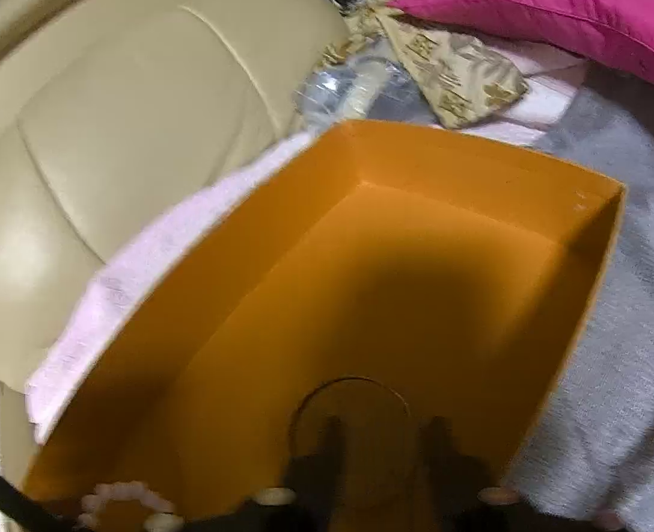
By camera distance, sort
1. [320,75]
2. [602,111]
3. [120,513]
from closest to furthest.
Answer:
[120,513], [602,111], [320,75]

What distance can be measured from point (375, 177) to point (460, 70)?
0.607 feet

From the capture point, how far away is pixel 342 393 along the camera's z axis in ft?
0.59

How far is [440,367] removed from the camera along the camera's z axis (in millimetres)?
171

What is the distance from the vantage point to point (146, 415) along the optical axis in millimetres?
214

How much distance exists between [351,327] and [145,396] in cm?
14.4

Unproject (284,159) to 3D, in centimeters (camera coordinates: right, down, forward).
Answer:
(-4.9, -11.9, 39.9)

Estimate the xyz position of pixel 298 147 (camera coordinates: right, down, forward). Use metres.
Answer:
(-0.035, -0.135, 0.408)

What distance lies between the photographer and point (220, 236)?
225 millimetres

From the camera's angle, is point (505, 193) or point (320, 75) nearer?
point (505, 193)

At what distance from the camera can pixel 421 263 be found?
22.1cm

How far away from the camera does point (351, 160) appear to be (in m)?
0.28

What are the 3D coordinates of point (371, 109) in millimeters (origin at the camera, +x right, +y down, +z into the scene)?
(41, -163, 357)

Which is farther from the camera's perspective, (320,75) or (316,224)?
(320,75)

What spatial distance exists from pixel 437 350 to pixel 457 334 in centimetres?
1.4

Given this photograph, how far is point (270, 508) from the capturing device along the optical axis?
0.07 metres

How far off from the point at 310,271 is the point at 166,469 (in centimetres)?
15.7

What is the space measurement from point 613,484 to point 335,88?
0.40 m

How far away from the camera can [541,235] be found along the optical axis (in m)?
0.20

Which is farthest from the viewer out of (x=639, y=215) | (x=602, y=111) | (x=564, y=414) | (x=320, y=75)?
(x=320, y=75)

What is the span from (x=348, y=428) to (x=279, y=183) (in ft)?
0.53

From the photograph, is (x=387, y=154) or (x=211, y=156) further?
(x=211, y=156)

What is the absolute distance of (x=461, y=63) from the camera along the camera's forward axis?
13.45 inches
